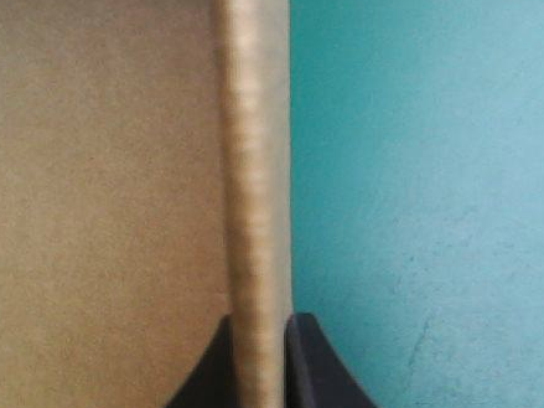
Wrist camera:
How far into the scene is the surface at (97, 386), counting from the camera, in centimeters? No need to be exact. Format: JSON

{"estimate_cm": 17}

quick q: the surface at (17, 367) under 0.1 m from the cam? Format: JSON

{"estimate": false}

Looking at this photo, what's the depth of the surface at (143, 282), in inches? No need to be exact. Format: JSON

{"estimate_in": 6}

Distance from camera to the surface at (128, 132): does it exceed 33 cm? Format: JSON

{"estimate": false}

